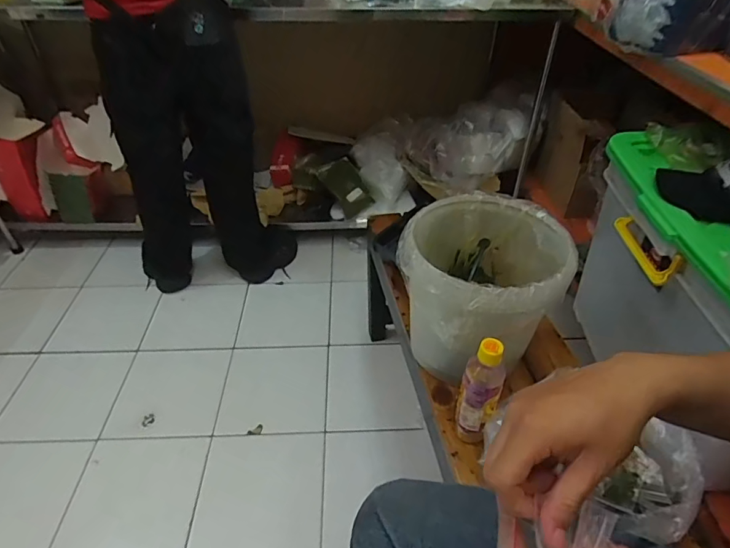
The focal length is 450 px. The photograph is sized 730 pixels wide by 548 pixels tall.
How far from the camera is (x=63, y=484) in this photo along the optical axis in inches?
45.52

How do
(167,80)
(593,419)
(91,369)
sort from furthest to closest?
(91,369), (167,80), (593,419)

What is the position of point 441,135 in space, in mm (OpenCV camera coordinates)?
(281, -509, 1663)

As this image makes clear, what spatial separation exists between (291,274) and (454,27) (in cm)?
101.2

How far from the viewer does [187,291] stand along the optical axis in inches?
66.14

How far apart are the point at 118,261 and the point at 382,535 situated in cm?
168.9

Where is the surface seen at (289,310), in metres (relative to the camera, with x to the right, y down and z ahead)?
(-0.285, 0.137, 1.709)

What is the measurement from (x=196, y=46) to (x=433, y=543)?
46.74 inches

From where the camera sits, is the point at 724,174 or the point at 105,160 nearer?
the point at 724,174

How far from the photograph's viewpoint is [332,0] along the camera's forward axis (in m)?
1.373

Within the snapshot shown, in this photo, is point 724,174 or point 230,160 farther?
point 230,160

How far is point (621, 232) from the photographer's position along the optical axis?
0.851 meters

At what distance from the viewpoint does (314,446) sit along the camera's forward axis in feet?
4.051

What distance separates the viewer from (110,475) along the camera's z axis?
117.2cm

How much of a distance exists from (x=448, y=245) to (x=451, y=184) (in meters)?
0.973

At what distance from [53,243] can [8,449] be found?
104.0cm

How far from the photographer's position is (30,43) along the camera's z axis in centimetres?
191.4

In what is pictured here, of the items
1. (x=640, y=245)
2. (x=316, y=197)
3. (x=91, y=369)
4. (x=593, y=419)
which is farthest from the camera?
(x=316, y=197)

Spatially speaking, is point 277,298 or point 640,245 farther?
point 277,298

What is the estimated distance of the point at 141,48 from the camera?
1155 mm

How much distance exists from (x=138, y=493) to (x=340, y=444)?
20.14 inches

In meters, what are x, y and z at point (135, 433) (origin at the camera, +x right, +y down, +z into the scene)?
(-0.640, 0.445, 1.268)

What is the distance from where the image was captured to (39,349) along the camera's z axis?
4.928ft
